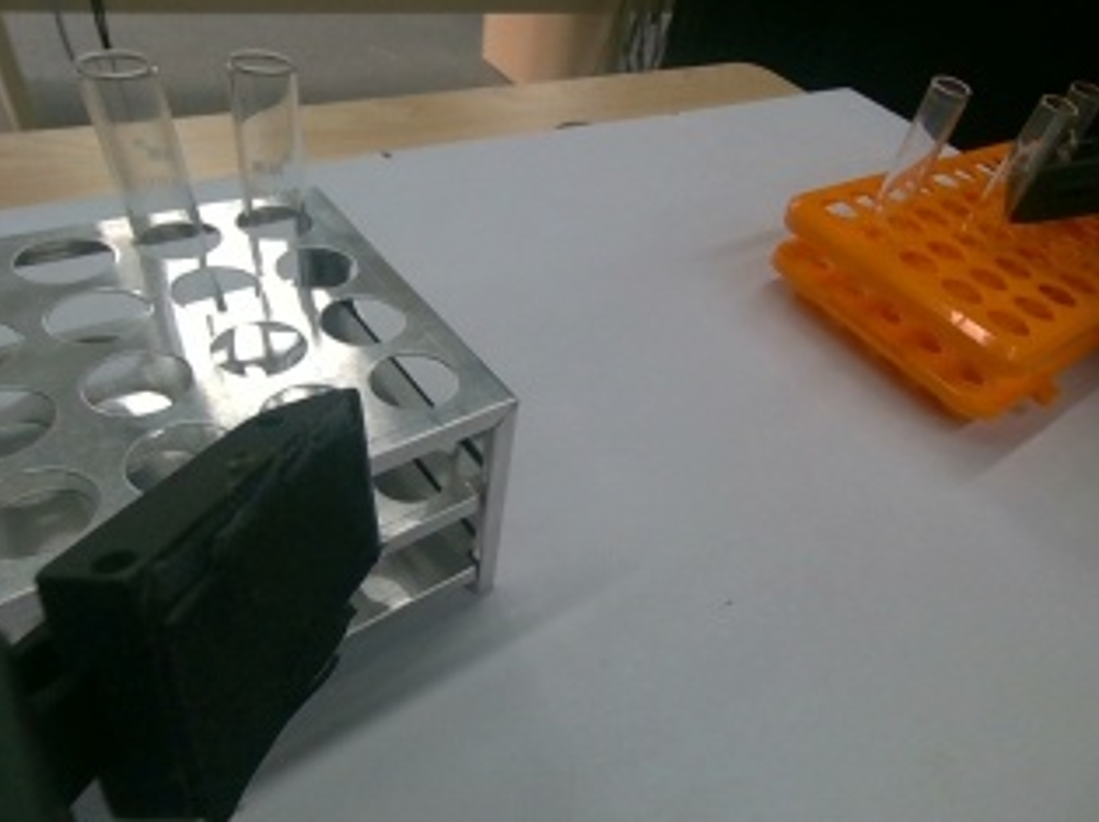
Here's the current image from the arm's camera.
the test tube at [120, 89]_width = 15 millimetres
